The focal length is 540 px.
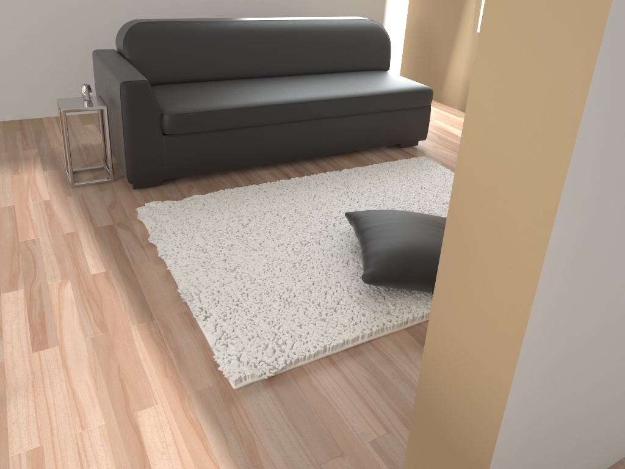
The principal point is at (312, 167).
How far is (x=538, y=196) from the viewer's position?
977mm

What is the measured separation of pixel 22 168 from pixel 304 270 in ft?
6.64

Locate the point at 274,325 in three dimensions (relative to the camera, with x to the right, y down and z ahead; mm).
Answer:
(-143, 597, 2041)

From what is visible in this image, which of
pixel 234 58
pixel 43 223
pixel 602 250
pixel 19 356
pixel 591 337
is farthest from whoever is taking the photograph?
pixel 234 58

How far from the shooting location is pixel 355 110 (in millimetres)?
3609

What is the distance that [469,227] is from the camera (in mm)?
1143

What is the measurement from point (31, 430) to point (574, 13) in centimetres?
178

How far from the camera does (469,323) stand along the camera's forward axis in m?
1.18

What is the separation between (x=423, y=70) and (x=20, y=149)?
12.2 feet

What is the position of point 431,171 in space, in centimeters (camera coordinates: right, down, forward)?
(79, 2, 356)

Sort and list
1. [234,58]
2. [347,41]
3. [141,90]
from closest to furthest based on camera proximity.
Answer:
[141,90]
[234,58]
[347,41]

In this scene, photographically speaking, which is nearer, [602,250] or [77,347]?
[602,250]

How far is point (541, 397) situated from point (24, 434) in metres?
1.43

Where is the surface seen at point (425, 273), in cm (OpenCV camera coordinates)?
(47, 43, 222)

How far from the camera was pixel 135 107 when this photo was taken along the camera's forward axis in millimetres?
2899

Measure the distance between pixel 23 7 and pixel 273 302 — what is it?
3084 mm

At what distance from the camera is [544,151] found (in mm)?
951

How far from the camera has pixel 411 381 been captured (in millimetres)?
1858

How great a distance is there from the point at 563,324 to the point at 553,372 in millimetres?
135

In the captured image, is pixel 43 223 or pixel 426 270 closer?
pixel 426 270

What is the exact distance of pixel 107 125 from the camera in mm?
3060

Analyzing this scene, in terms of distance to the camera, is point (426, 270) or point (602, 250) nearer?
point (602, 250)

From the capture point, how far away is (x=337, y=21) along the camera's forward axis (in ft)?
13.8
